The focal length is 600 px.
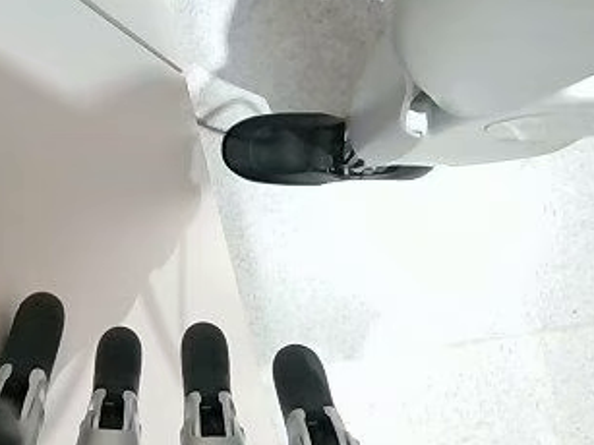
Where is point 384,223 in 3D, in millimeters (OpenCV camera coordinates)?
(74, 1, 597)

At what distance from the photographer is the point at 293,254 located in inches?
23.38

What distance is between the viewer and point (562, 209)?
2.002 ft

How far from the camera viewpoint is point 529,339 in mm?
619

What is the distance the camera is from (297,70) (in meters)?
0.514

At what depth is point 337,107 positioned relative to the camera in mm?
530

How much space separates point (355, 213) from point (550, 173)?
0.160 m

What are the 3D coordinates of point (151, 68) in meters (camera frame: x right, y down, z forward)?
(-0.082, -0.089, 0.341)

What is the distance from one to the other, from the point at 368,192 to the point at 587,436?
0.941 ft

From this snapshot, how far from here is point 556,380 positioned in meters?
0.626

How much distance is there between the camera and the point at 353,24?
519 millimetres

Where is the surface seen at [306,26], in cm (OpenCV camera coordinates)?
(0.5, -15.8, 51.1)

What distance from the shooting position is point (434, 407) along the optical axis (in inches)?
24.36

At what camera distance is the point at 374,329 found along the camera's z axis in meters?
0.606
